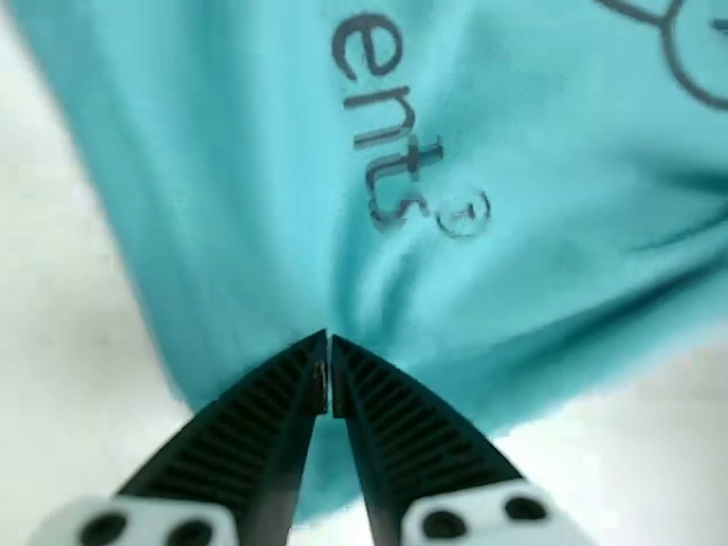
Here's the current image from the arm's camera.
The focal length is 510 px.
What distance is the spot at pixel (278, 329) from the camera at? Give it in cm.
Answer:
About 12.7 cm
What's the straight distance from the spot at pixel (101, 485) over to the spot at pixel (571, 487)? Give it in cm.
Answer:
About 15.0 cm
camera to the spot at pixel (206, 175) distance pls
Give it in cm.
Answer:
About 11.6 cm
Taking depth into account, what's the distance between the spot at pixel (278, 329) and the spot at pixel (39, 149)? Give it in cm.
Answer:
About 7.4 cm
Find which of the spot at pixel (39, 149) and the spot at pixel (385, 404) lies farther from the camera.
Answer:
The spot at pixel (39, 149)
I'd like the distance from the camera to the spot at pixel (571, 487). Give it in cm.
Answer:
About 16.5 cm
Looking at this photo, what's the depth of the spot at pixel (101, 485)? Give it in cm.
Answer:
About 16.3 cm
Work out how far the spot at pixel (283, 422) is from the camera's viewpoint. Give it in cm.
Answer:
About 9.8 cm
